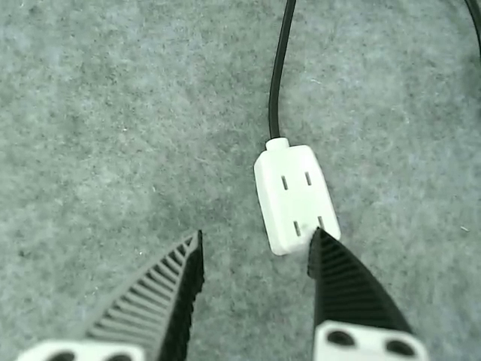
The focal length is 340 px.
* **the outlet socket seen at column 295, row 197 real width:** 0.033 m.
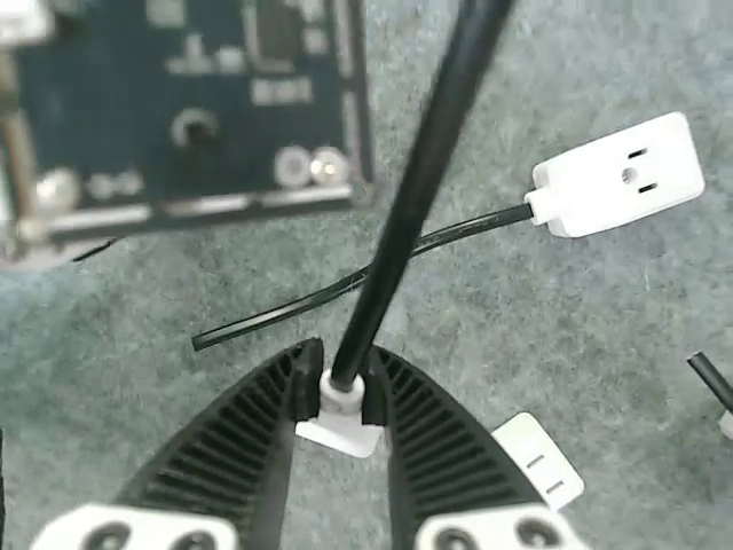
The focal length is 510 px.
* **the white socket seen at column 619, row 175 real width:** 0.030 m.
